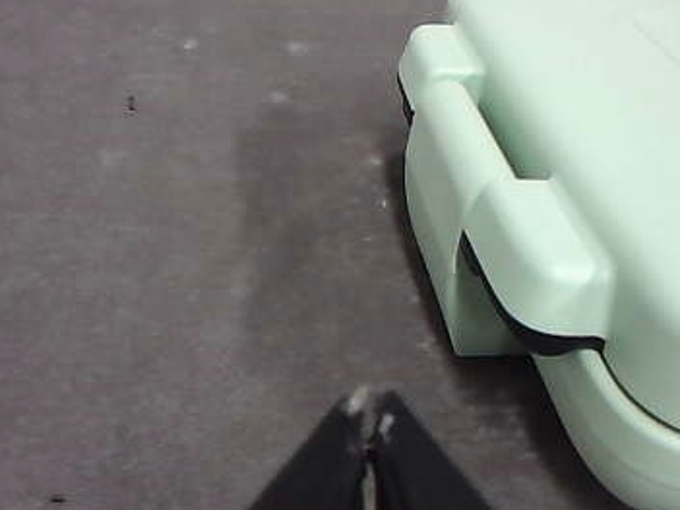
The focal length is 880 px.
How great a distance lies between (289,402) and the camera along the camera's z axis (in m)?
0.287

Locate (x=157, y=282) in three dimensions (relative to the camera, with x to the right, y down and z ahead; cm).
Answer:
(-6.8, 1.0, 33.2)

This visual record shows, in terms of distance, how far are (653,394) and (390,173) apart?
0.216 m

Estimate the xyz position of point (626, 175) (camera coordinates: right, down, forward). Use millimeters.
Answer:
(82, -23, 248)

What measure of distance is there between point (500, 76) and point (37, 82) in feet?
0.840

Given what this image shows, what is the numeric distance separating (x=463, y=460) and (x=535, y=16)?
0.182 m

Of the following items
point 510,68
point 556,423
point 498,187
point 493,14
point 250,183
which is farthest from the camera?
point 250,183

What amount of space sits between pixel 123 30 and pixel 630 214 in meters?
0.371

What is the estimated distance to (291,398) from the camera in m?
0.289

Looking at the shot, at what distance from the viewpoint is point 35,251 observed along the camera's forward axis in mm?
339

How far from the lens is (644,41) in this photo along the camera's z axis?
0.336 meters

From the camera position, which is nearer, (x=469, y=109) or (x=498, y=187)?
(x=498, y=187)

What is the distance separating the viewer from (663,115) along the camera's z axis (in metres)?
0.282

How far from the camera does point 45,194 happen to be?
37.1 centimetres

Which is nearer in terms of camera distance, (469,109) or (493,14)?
(469,109)

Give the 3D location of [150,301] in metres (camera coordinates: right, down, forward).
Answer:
(-0.069, 0.017, 0.322)

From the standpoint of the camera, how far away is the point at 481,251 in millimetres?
253

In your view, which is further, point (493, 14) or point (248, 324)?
point (493, 14)

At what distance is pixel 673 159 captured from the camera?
25.8 cm

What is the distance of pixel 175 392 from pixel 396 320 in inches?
3.33

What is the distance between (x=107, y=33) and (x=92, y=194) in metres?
0.173

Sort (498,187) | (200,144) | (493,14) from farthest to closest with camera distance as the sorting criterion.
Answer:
1. (200,144)
2. (493,14)
3. (498,187)

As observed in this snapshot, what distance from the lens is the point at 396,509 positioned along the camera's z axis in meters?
0.095
